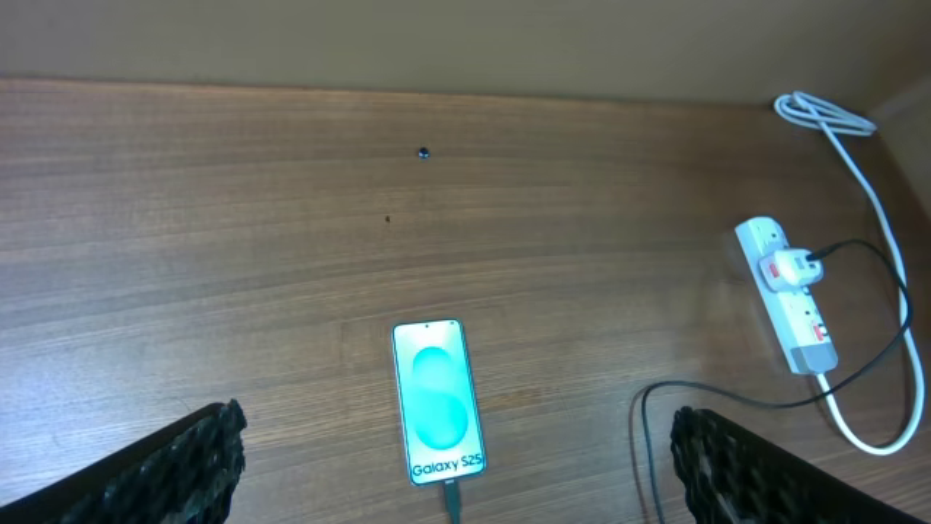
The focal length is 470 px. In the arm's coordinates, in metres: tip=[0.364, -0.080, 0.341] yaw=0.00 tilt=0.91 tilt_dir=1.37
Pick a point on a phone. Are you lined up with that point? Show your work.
Phone: at (441, 428)
Going straight down, the gripper lands at: (361, 466)
Offset right in the image ≈ 0.069 m
Offset up in the image ≈ 0.033 m
Image right, in the arm's axes = (cos(yaw), sin(yaw)) = (cos(0.00), sin(0.00)) = (1.000, 0.000)
Image up, in the arm's axes = (-sin(yaw), cos(yaw)) = (0.000, 1.000)
Move = offset right * image right + offset up * image up = 0.069 * (1.000, 0.000) + 0.033 * (0.000, 1.000) = (0.069, 0.033) m
Target = tip + move = (0.364, -0.080) + (0.069, 0.033) = (0.433, -0.047) m
Length of the move = sqrt(0.069^2 + 0.033^2) = 0.076 m
Lined up (within 0.02 m)? 0.076 >= 0.02, so no
